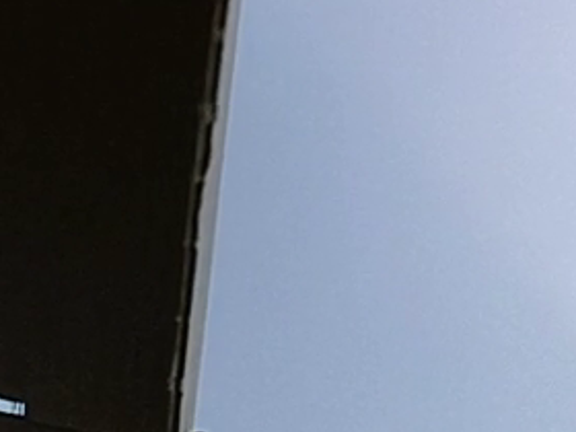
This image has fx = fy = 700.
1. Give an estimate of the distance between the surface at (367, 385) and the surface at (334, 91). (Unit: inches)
9.1in
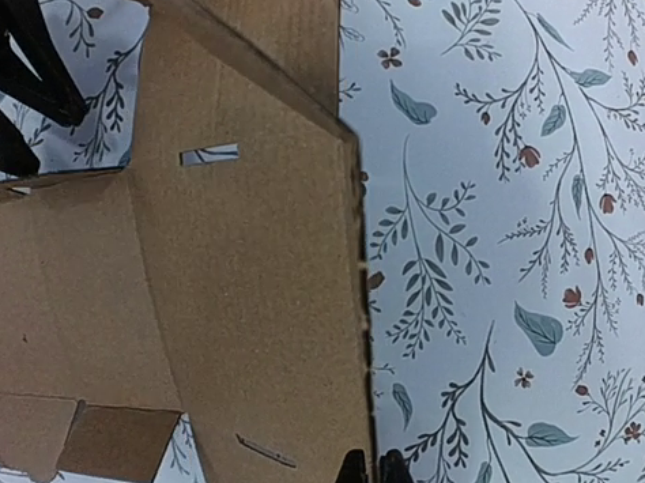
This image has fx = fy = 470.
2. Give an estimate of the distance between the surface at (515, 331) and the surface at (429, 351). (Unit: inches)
1.8in
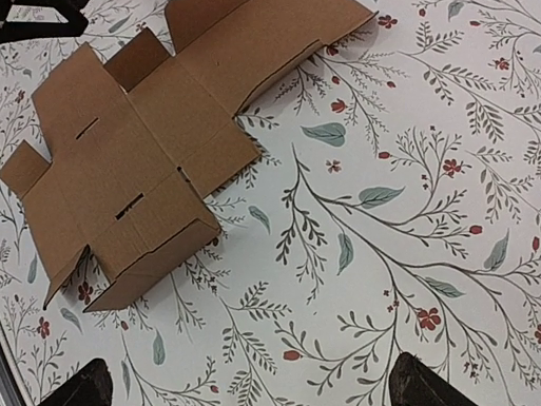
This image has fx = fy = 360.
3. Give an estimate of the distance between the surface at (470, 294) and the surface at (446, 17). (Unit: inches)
9.3in
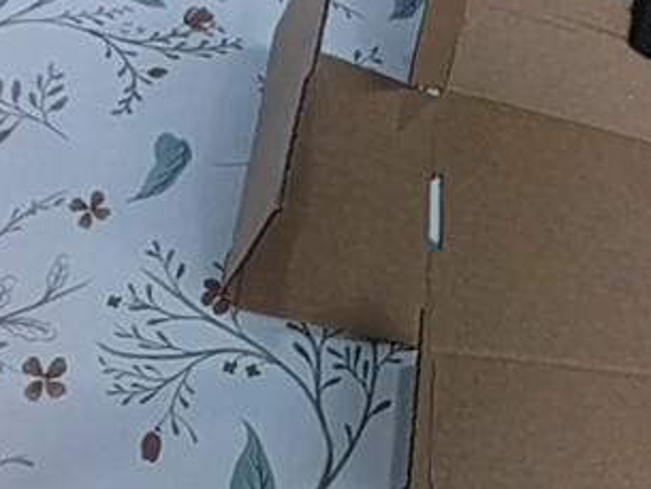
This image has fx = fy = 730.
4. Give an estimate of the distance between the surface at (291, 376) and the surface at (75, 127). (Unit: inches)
4.3in
